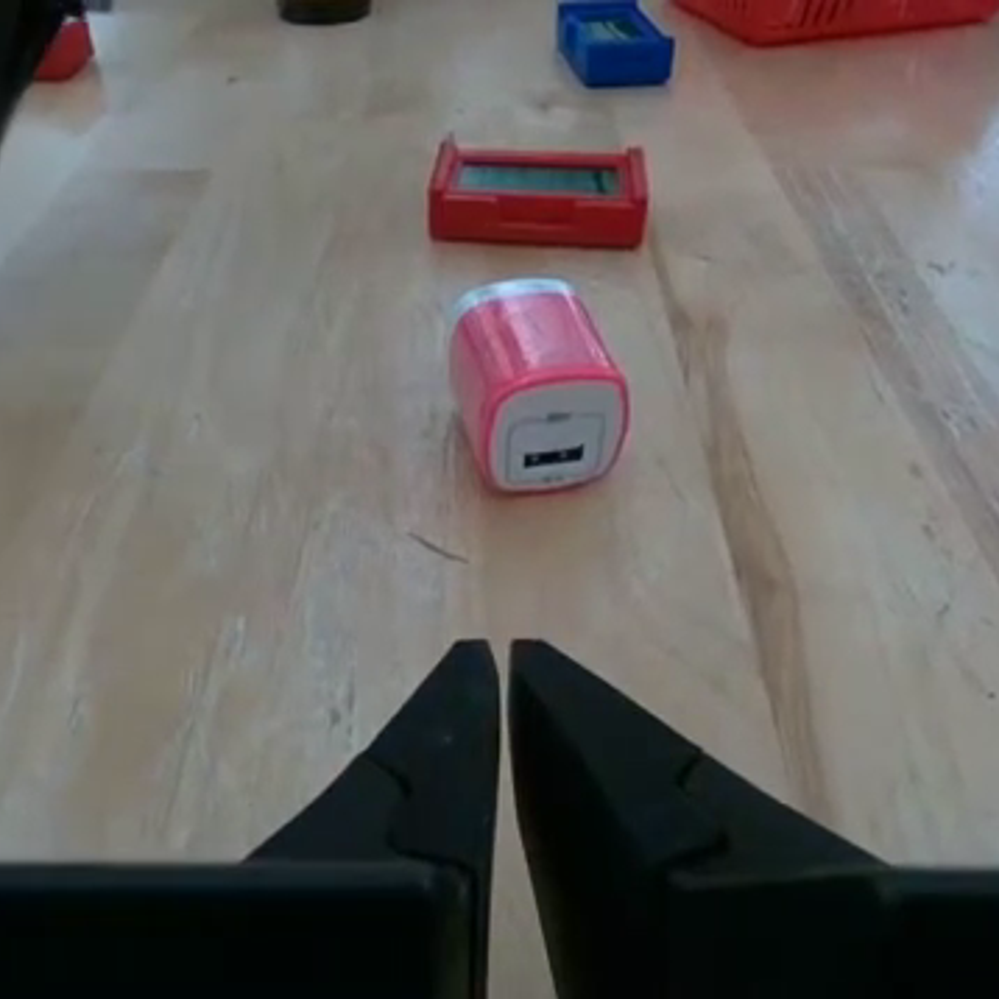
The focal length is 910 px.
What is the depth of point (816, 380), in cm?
21.1
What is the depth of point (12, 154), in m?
0.323
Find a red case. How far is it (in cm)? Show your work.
Position in the image: (472, 213)
Endpoints: (430, 187), (645, 200)
Size in pixels = sqrt((645 - 430)^2 + (200 - 187)^2) = 215 px
Real size: about 6.1 cm
Depth = focal length * real size / size in pixels = 910 * 6.1 / 215 = 25.8 cm
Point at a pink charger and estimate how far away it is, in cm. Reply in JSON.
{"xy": [534, 372], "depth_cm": 16.8}
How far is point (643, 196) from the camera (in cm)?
25.3
